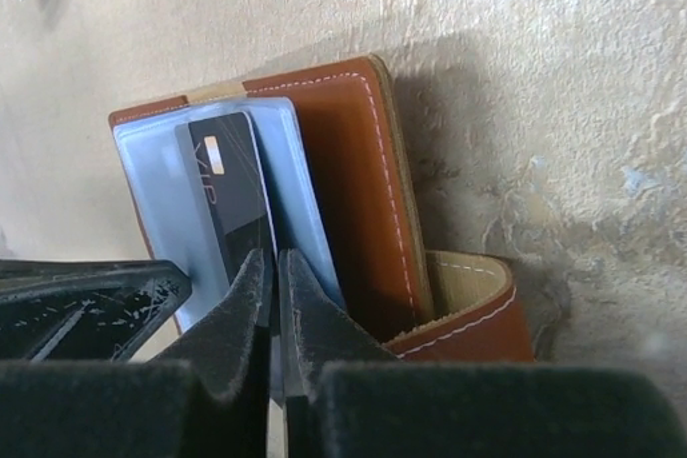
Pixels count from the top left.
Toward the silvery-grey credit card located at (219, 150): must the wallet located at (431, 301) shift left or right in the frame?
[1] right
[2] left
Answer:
[2] left
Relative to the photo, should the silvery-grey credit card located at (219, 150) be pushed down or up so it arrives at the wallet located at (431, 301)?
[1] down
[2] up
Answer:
[1] down
